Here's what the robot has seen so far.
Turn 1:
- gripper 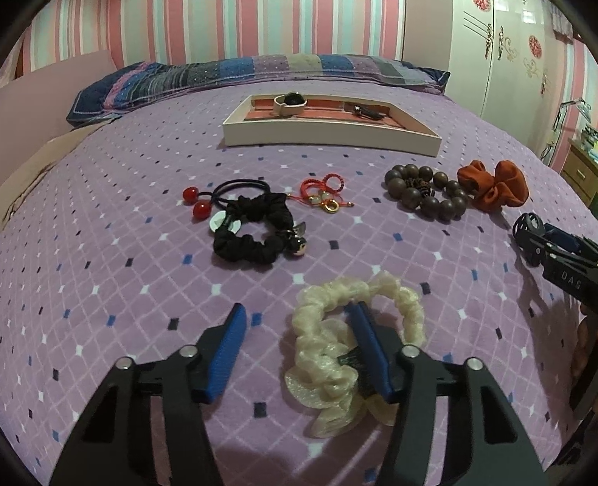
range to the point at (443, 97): 971 millimetres
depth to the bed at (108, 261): 146 millimetres
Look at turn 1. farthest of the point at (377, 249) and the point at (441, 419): the point at (377, 249)
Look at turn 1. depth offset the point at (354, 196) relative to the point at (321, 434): 130 millimetres
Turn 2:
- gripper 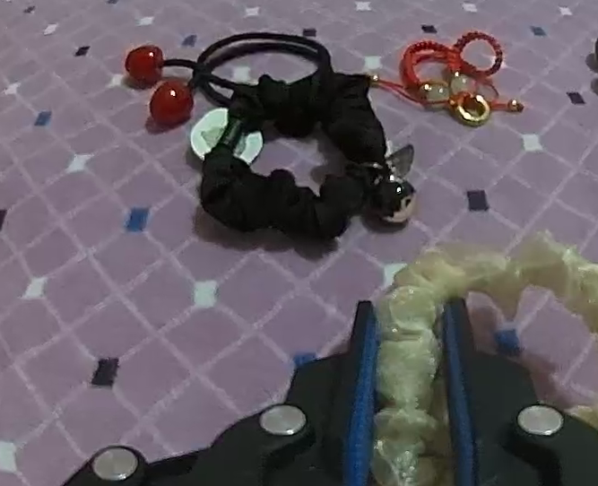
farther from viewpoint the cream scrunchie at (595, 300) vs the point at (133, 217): the point at (133, 217)
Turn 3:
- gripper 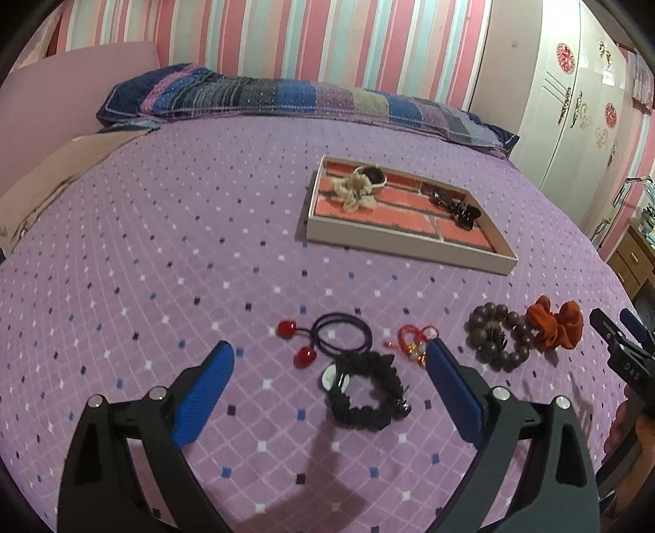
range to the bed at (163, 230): 298 millimetres
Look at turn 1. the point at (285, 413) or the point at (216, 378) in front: the point at (216, 378)
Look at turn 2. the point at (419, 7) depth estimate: 241 millimetres
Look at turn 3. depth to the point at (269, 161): 505 millimetres
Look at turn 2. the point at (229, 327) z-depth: 145 millimetres
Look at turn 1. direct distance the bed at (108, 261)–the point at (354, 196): 228 millimetres
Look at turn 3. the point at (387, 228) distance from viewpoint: 366 millimetres
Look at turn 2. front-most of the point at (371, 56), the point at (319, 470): the point at (319, 470)
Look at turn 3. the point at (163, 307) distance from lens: 210 millimetres
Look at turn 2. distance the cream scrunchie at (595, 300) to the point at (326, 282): 72 millimetres
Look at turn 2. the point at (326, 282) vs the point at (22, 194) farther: the point at (22, 194)
